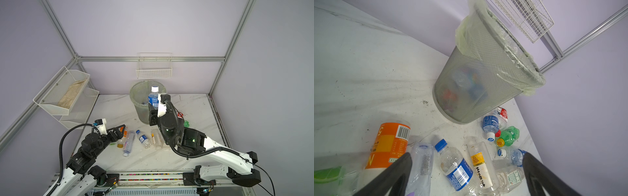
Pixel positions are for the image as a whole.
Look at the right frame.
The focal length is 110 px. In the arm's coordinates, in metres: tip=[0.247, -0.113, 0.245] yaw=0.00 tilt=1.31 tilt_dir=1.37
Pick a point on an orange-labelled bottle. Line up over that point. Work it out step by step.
Orange-labelled bottle: pixel (388, 146)
Going straight down, the gripper lands at: (400, 189)
Offset right in the picture: about -0.055 m
Offset up in the picture: about 0.052 m
Picture right, in the arm's axes = (cos(yaw), sin(yaw)) = (cos(0.00), sin(0.00)) = (1.000, 0.000)
Picture up, in the arm's axes = (-sin(yaw), cos(yaw)) = (0.000, 1.000)
Move = offset right * picture right + offset up * picture up = -0.055 * (1.000, 0.000) + 0.052 * (0.000, 1.000) = (-0.055, 0.052) m
Target = tip + move = (0.247, -0.113) + (-0.055, 0.052) = (0.192, -0.061) m
Distance to move = sqrt((-0.055)^2 + 0.052^2) = 0.076 m
Lined up before the move (within 0.02 m)? 0.076 >= 0.02, so no
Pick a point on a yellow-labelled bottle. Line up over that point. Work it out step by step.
Yellow-labelled bottle: pixel (479, 162)
Going straight down, the gripper lands at: (400, 189)
Offset right in the picture: about 0.184 m
Offset up in the picture: about 0.067 m
Picture right, in the arm's axes = (cos(yaw), sin(yaw)) = (cos(0.00), sin(0.00)) = (1.000, 0.000)
Picture up, in the arm's axes = (-sin(yaw), cos(yaw)) = (0.000, 1.000)
Move = offset right * picture right + offset up * picture up = 0.184 * (1.000, 0.000) + 0.067 * (0.000, 1.000) = (0.184, 0.067) m
Target = tip + move = (0.247, -0.113) + (0.184, 0.067) = (0.431, -0.046) m
Distance to move = sqrt(0.184^2 + 0.067^2) = 0.196 m
Lined up before the move (within 0.02 m)? 0.196 >= 0.02, so no
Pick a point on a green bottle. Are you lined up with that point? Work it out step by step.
Green bottle: pixel (509, 135)
Going straight down, the gripper lands at: (400, 189)
Offset right in the picture: about 0.351 m
Offset up in the picture: about 0.188 m
Picture right, in the arm's axes = (cos(yaw), sin(yaw)) = (cos(0.00), sin(0.00)) = (1.000, 0.000)
Picture up, in the arm's axes = (-sin(yaw), cos(yaw)) = (0.000, 1.000)
Move = offset right * picture right + offset up * picture up = 0.351 * (1.000, 0.000) + 0.188 * (0.000, 1.000) = (0.351, 0.188) m
Target = tip + move = (0.247, -0.113) + (0.351, 0.188) = (0.598, 0.075) m
Distance to move = sqrt(0.351^2 + 0.188^2) = 0.398 m
Lined up (within 0.02 m)? 0.398 >= 0.02, so no
